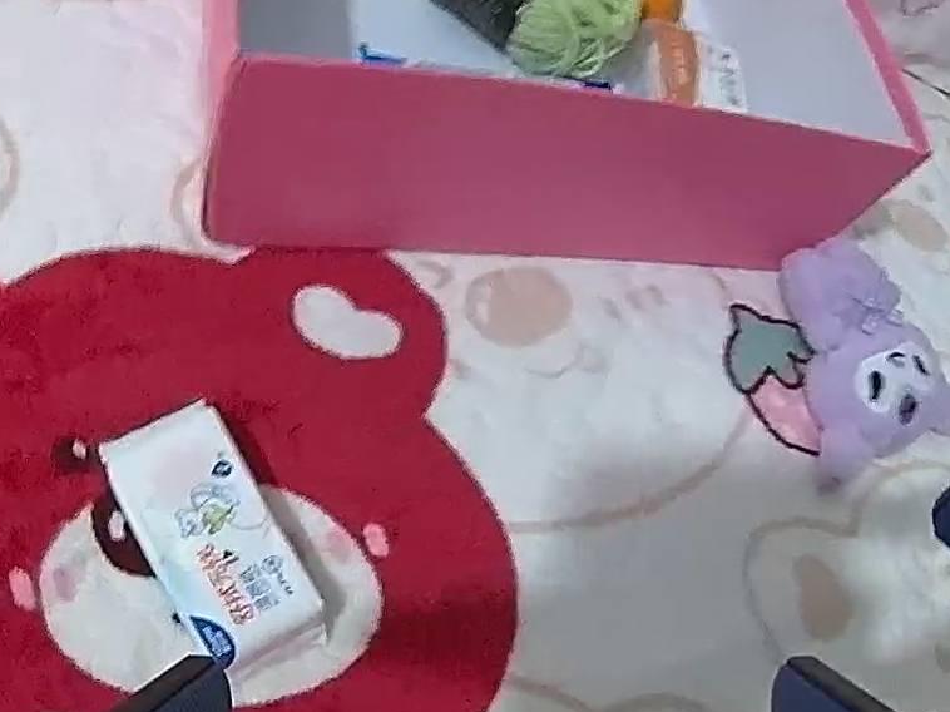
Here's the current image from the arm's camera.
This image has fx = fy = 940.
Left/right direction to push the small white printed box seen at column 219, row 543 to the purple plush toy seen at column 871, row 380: right.
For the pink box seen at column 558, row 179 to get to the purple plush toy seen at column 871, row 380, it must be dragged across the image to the right.
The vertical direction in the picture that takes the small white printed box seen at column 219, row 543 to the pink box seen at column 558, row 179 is up.
